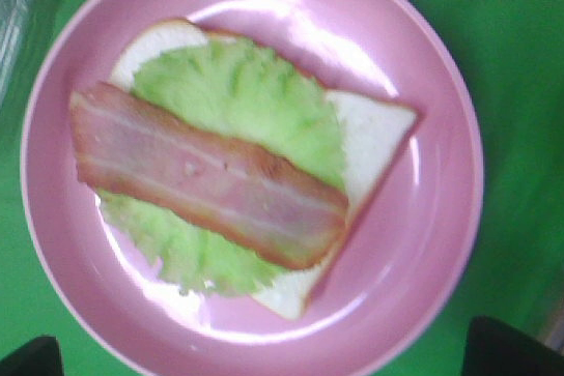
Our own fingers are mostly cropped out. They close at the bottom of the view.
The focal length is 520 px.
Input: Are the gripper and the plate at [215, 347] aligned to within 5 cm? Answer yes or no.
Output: No.
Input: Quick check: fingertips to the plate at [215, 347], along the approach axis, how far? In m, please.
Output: 0.123
